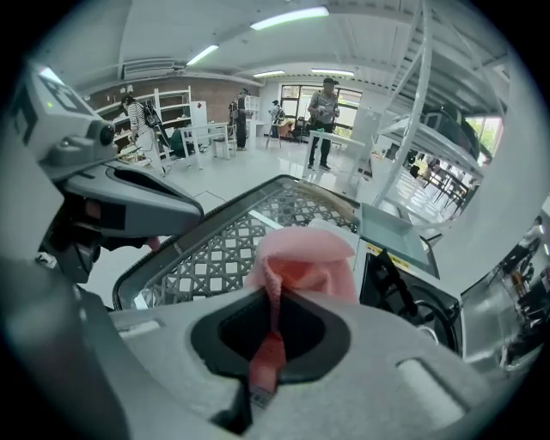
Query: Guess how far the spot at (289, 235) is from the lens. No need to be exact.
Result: 0.1 m
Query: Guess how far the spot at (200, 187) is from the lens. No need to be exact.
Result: 1.7 m
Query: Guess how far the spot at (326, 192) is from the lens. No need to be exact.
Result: 0.3 m
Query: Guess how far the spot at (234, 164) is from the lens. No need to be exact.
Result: 2.4 m
